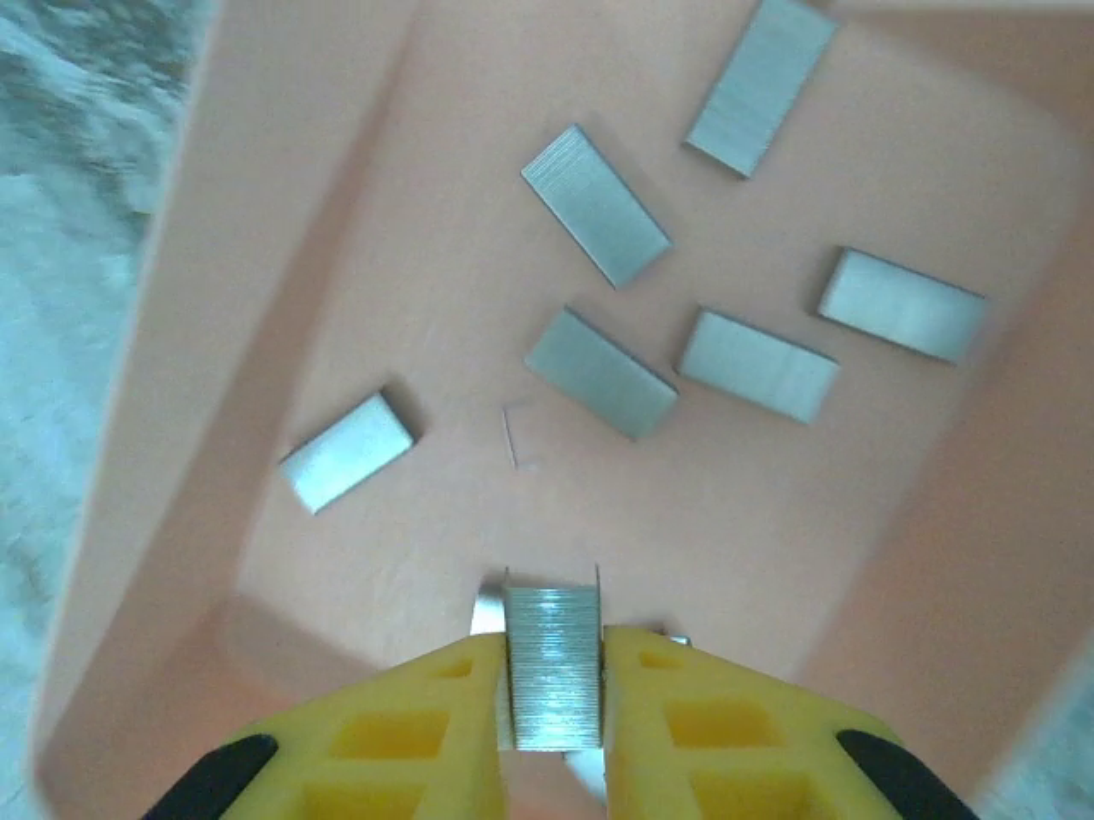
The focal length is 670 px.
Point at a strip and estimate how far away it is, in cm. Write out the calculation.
Location: (571, 178)
Opposite edges: (547, 147), (645, 268)
Span in pixels = sqrt((645 - 547)^2 + (268 - 147)^2) = 156 px
Actual span: about 2.6 cm
Depth = focal length * actual span / span in pixels = 670 * 2.6 / 156 = 11.2 cm
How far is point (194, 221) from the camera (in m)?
0.09
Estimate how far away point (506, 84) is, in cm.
11.5
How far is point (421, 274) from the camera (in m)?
0.12
